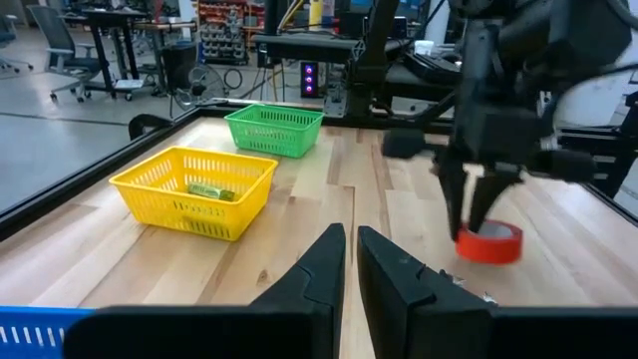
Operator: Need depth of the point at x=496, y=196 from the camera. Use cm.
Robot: 31.4 centimetres
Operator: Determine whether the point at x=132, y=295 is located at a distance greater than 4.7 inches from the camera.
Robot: Yes
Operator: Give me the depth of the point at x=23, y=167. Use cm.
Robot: 196.5 centimetres
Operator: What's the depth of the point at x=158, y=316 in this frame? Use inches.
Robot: 1.4 inches
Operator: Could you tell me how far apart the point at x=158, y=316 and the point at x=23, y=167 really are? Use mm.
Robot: 2654 millimetres
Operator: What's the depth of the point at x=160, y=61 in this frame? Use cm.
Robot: 306.0 centimetres
